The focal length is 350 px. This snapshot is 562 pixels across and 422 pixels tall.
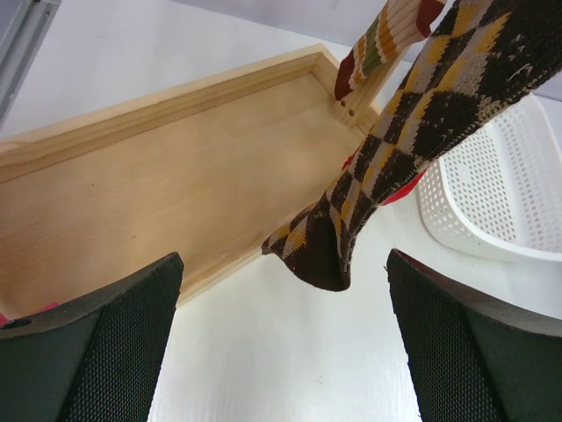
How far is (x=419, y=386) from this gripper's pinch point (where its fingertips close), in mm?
71

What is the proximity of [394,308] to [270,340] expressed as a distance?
275 mm

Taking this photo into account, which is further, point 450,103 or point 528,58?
point 450,103

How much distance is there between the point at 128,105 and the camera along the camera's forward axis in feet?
1.332

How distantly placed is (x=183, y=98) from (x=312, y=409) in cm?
40.1

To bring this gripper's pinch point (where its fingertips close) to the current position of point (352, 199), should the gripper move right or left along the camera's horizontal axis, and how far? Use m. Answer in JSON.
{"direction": "right", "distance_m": 0.037}

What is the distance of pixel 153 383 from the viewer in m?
0.115

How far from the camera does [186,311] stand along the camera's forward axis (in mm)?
373

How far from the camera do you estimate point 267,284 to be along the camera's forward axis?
0.412m

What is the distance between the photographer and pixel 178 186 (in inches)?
16.89

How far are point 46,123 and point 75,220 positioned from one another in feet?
0.468

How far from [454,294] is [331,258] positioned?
0.411 feet

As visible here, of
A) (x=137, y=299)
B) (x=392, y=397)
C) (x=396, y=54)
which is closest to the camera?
(x=137, y=299)

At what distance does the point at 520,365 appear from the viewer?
6.4 cm

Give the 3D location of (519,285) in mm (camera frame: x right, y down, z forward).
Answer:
(357, 112, 519)

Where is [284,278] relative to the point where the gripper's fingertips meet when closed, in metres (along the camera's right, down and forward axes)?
(-0.001, 0.062, 0.272)

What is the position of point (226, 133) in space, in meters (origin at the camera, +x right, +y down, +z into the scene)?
(-0.083, -0.112, 0.485)

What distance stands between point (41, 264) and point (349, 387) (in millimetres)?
356

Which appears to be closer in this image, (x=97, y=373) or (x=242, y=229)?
(x=97, y=373)

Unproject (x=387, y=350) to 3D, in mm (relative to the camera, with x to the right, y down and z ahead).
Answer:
(124, 168, 417)

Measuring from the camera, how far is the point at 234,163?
46.7cm

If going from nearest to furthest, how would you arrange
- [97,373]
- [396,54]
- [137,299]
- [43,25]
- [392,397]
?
[97,373] → [137,299] → [392,397] → [396,54] → [43,25]

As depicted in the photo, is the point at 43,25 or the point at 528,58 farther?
the point at 43,25

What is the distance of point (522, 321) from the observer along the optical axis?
73mm

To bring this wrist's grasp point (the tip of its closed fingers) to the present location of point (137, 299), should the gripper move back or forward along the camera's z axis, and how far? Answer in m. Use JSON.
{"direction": "back", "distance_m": 0.047}

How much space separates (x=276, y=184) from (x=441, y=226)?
0.777 feet

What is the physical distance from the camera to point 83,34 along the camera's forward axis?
499 millimetres
